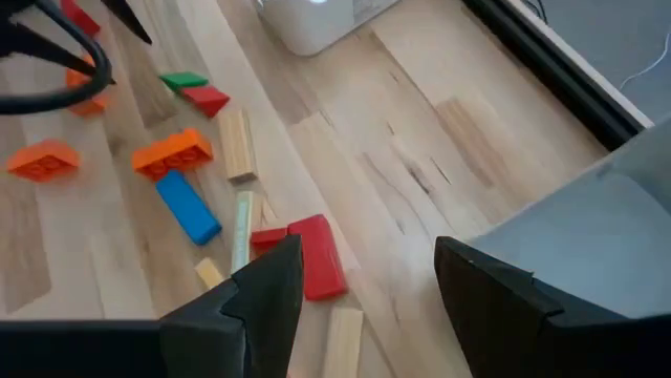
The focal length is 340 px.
Q1. To slide the small red block at column 208, row 99 away from the centre of the photo, which side of it should you push on, right or left?
A) left
B) right
A1. B

Q2. In a left-to-right mirrored copy of this picture, which half holds the green block at column 178, row 80: right or left?
A) right
B) left
A2. A

